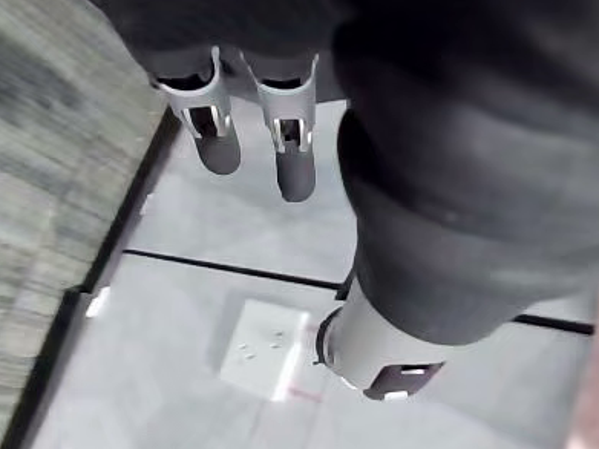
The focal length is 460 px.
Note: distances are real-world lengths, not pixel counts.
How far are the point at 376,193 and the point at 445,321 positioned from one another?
3.3 cm

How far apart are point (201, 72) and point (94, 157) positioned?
1.849 ft

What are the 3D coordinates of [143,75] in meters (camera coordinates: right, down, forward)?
(-0.216, -0.206, 0.686)

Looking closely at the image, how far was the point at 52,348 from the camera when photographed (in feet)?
2.00

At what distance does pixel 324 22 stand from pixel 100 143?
63.0 centimetres

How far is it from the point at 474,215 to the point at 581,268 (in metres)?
0.03

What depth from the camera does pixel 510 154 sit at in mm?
58

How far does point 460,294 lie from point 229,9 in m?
0.07

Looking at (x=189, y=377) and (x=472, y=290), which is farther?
(x=189, y=377)

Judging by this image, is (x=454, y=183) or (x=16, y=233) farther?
(x=16, y=233)

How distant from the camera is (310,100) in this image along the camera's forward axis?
0.395ft

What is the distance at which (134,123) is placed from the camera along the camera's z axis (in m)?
0.68

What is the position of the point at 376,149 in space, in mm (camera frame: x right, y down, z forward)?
(11, -11, 68)

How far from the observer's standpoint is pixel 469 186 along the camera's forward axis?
0.06 meters

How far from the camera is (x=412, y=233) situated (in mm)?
72

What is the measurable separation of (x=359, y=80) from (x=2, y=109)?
619 millimetres

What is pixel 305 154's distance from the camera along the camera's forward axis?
5.55 inches

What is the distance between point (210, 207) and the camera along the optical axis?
0.56 metres

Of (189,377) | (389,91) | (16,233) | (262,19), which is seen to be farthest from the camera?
(16,233)

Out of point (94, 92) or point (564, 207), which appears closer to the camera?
point (564, 207)

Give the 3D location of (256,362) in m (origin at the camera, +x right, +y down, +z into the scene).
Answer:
(-0.038, 0.122, 0.406)

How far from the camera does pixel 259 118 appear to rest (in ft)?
1.89

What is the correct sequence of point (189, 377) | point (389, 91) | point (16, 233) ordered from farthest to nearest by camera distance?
point (16, 233)
point (189, 377)
point (389, 91)
